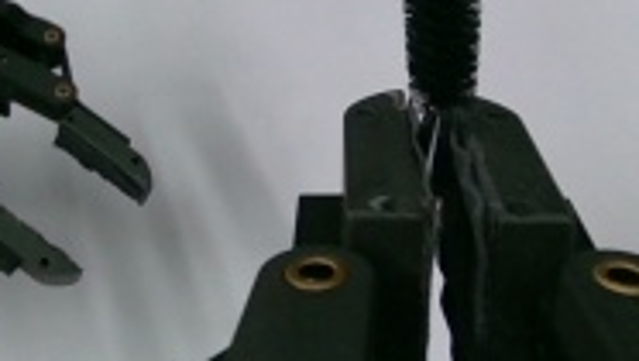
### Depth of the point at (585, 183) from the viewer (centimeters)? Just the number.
31.3

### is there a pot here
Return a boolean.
false

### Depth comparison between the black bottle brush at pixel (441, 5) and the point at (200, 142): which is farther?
point at (200, 142)

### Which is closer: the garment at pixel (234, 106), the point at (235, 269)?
garment not visible

